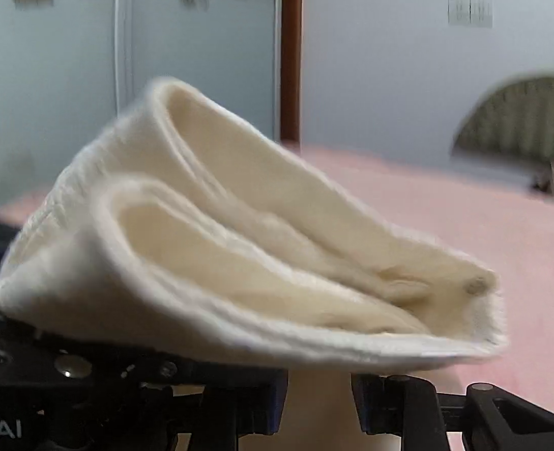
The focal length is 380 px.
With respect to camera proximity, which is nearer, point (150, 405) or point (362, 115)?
point (150, 405)

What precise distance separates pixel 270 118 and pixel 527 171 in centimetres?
108.6

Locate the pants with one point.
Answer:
[233, 256]

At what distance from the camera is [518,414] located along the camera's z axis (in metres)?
0.065

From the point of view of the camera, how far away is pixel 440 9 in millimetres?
1185

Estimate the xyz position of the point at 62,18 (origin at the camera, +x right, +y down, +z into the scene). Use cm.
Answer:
(-60.4, -58.6, 81.7)

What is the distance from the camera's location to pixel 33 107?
0.838 m

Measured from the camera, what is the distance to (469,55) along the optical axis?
46.13 inches

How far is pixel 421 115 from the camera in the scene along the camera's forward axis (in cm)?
135.4

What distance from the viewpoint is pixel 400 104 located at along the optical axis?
140.0cm

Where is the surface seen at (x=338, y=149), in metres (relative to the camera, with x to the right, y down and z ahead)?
(0.263, -0.337, 1.644)

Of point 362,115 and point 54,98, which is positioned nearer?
point 54,98

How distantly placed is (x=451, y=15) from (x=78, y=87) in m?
1.276

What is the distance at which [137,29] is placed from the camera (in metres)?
1.030

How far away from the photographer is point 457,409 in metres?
0.079

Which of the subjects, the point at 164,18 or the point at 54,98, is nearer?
the point at 54,98

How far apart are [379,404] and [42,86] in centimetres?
109.7

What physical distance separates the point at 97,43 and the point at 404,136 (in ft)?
3.784
